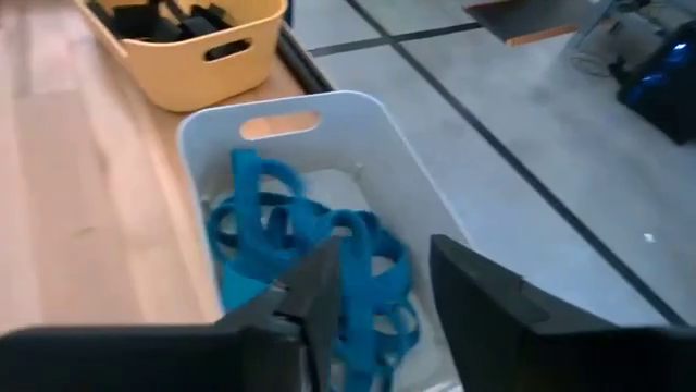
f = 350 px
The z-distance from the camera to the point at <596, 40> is 2552 mm.
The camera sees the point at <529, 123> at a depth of 1843 mm.
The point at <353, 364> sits 199 mm from the camera.
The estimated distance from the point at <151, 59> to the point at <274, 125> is 111 mm.
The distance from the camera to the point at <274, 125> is 335 mm.
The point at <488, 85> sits 1968 mm from the camera.
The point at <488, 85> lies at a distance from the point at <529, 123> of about 313 mm.
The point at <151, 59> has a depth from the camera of 265 mm.
